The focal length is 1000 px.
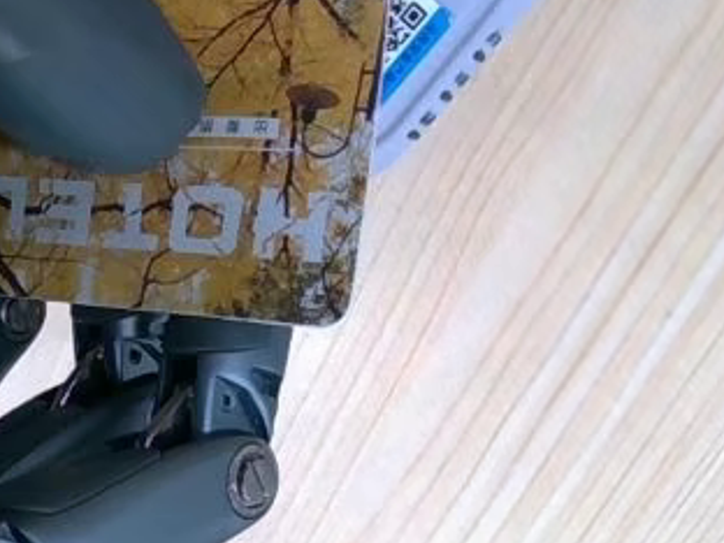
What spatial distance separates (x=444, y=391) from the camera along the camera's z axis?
0.226m

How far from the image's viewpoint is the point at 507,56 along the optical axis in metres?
0.191

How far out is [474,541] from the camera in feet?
0.823

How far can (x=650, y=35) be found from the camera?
19.7 cm

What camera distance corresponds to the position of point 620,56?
0.646ft

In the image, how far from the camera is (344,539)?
23.9 cm

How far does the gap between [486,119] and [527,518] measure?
105 millimetres

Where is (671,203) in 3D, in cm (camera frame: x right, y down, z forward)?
(6.1, -1.4, 21.7)

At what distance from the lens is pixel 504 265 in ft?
0.701

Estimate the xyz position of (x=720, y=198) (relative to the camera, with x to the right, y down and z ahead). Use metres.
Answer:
(0.071, -0.015, 0.220)

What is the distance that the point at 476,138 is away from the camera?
198 mm

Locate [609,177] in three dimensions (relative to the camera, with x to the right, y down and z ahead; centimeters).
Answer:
(4.7, -1.9, 21.0)

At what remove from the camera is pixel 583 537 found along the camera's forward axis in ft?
0.851

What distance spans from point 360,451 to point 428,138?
0.244ft
